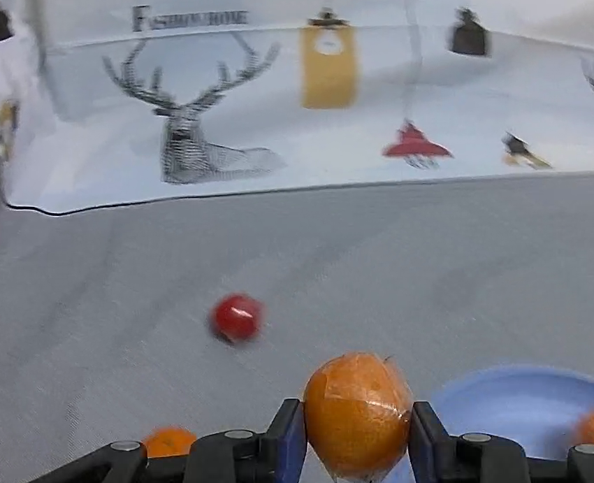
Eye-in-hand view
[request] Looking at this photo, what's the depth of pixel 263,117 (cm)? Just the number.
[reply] 55.2
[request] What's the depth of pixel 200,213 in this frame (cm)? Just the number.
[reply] 46.5
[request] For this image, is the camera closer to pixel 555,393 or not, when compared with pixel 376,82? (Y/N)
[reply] Y
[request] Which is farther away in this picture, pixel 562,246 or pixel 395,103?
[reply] pixel 395,103
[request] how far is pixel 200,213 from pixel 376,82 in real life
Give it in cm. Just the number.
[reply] 25.2
